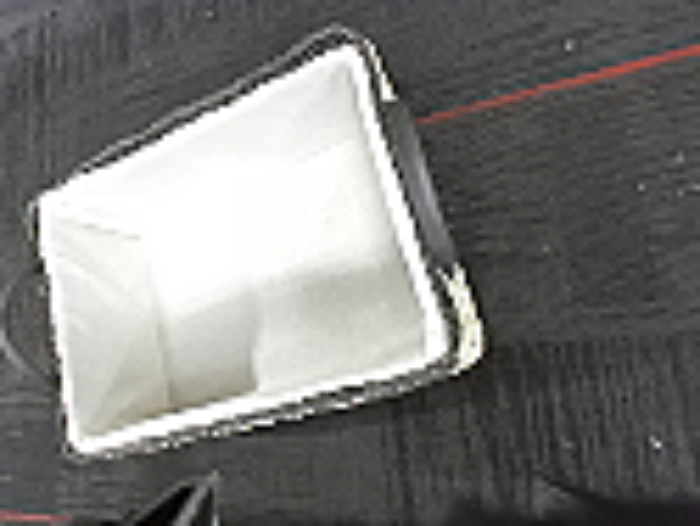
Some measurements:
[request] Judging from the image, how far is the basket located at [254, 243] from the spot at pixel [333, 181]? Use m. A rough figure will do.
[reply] Just about 0.12 m.
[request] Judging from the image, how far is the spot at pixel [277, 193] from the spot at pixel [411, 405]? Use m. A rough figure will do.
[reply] Just about 0.28 m.
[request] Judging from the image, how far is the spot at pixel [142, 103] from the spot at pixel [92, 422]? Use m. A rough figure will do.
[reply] Just about 0.46 m.
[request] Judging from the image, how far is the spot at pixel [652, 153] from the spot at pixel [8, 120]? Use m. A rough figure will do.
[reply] Just about 0.93 m.
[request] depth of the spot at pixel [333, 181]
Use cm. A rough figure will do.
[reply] It's roughly 54 cm from the lens.
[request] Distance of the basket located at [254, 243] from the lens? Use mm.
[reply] The basket located at [254, 243] sits about 572 mm away.
